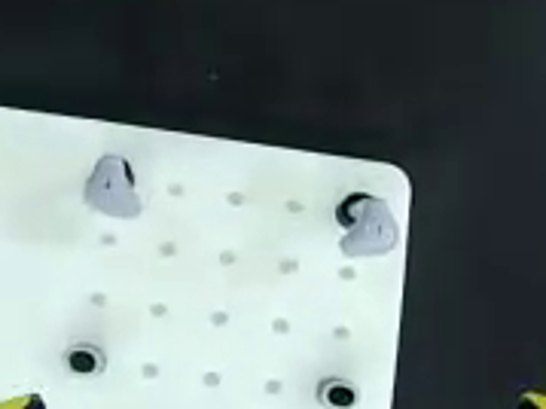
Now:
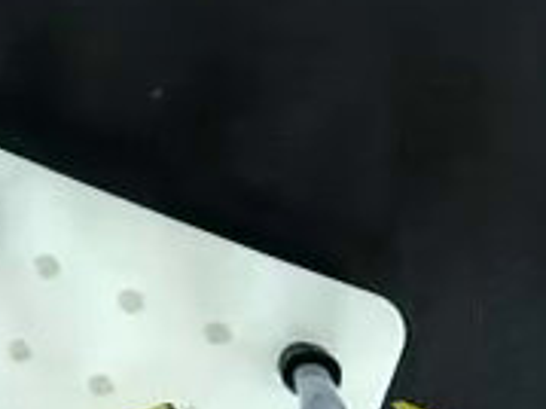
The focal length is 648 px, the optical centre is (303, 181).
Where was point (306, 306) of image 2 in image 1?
[345, 177]
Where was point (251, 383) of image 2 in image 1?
[322, 232]
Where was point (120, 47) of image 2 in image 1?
[187, 50]
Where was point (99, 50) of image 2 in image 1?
[174, 55]
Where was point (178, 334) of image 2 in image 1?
[269, 212]
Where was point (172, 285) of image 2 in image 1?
[259, 183]
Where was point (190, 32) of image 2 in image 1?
[229, 33]
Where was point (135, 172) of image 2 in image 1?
[216, 123]
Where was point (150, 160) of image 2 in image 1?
[224, 114]
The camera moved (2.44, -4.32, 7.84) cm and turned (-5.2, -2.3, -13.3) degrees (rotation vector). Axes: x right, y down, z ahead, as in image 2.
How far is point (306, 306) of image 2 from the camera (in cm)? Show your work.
Match in image 1: (345, 177)
Lens distortion: small
With the camera's turn undone = (345, 177) rotated by (5.2, 2.3, 13.3) degrees = (378, 131)
Disparity in y = 131 - 306 = -175 px
Pixels from centre = 131 - 181 = -50 px
Depth = (focal length * move down - pixels from centre * move ahead) / disparity = (648 * (-4.32) - (-50) * 7.84) / (-175) = (-2799.36 - (-392)) / (-175) = -2407.36 / (-175) = 13.8 cm
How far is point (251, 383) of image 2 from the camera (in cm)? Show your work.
Match in image 1: (322, 232)
Lens distortion: too large to triangulate
Estimated depth ~ 13.4 cm
